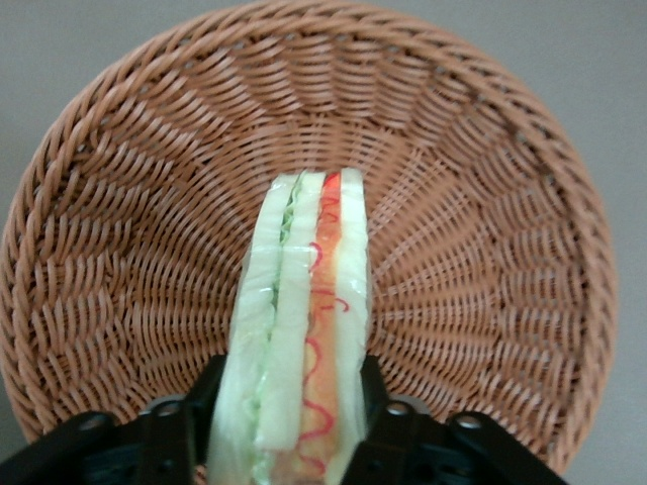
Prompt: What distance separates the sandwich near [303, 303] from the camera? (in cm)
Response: 14.1

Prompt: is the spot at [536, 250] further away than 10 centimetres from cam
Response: Yes.

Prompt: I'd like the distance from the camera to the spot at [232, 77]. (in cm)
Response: 18.9

